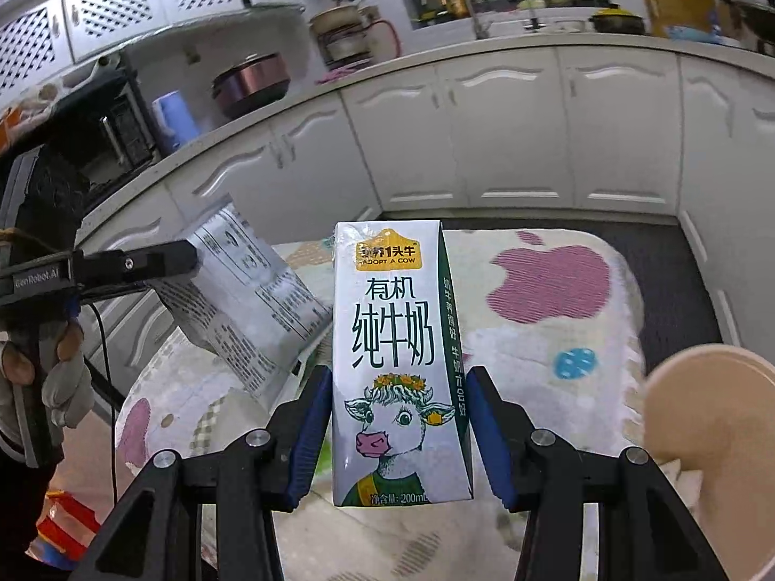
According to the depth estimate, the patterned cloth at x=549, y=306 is 26.7 cm from the camera.
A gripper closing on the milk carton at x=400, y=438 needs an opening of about 4.5 cm.
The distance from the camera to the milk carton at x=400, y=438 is 10.1 cm.
